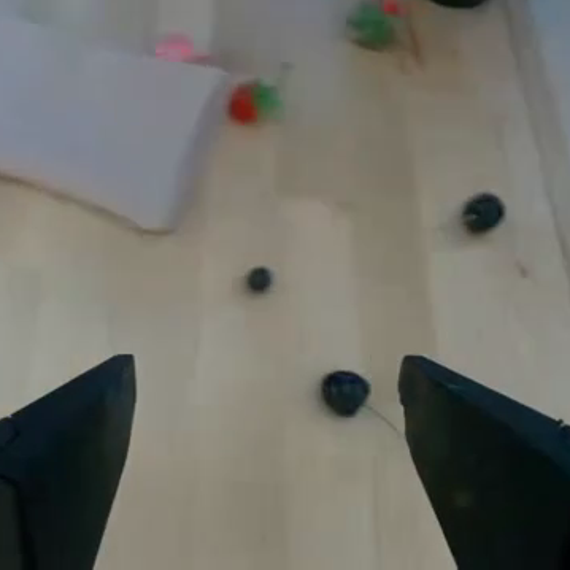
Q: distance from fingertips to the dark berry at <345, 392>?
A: 182 mm
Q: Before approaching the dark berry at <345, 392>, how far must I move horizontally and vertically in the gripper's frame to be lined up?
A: 55 mm right / 93 mm down
